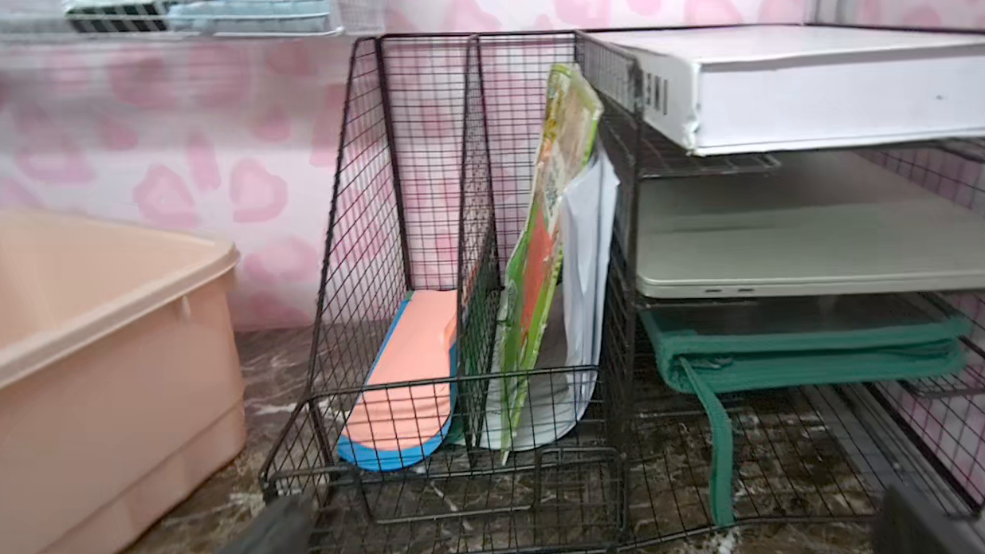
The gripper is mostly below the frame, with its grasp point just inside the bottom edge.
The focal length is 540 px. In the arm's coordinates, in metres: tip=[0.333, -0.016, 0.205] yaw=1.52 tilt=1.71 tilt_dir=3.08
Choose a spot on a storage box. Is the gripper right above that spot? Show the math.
Storage box: pixel (26, 372)
Spot straight below the gripper: below the image
Error right in the image: about -0.258 m
Error up in the image: about 0.136 m
Image right, in the arm's axes = (cos(yaw), sin(yaw)) = (cos(1.52), sin(1.52)) = (0.051, 0.999)
Image up, in the arm's axes = (-sin(yaw), cos(yaw)) = (-0.999, 0.051)
Move = error right * image right + error up * image up = -0.258 * (0.051, 0.999) + 0.136 * (-0.999, 0.051) = (-0.149, -0.251) m
Goal = tip + move = (0.333, -0.016) + (-0.149, -0.251) = (0.184, -0.267) m
Length of the move = sqrt((-0.149)^2 + (-0.251)^2) = 0.292 m
Lined up (within 0.02 m)? 0.292 >= 0.02, so no
